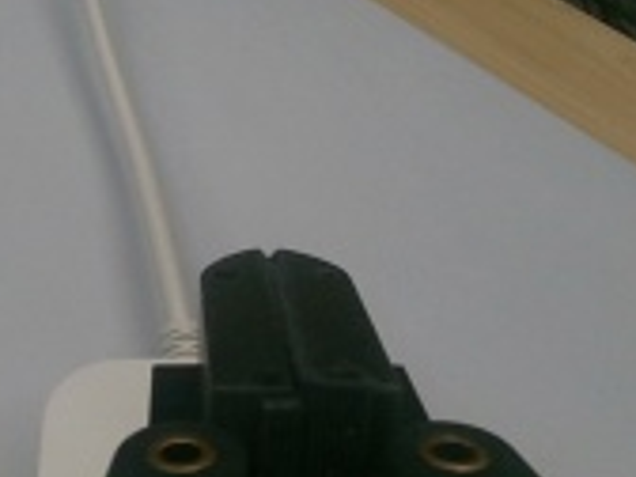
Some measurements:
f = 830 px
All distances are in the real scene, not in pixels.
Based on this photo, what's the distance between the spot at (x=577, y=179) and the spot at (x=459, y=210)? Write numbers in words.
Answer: Forty-nine millimetres
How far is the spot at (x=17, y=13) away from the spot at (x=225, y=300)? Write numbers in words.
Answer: Two hundred seventy-two millimetres
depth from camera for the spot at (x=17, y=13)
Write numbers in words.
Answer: Three hundred seventeen millimetres
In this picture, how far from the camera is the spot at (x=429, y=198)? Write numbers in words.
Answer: Two hundred ninety millimetres
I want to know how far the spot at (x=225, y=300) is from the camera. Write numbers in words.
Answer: Eighty-eight millimetres
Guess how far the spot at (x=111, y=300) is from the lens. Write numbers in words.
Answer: Two hundred thirty-seven millimetres
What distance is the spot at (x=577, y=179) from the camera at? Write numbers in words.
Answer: Three hundred nine millimetres
